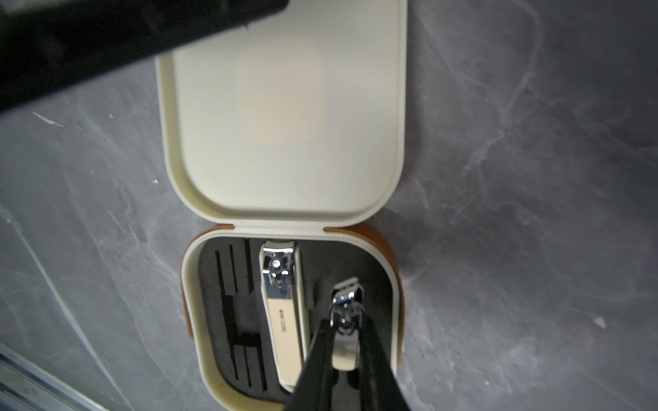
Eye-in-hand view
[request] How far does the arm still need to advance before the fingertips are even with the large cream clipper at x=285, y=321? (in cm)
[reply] 1.5 centimetres in the pointing direction.
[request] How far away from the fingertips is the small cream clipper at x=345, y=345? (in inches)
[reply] Something like 0.4 inches.
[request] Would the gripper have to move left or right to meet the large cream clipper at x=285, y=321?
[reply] From what I can see, left.
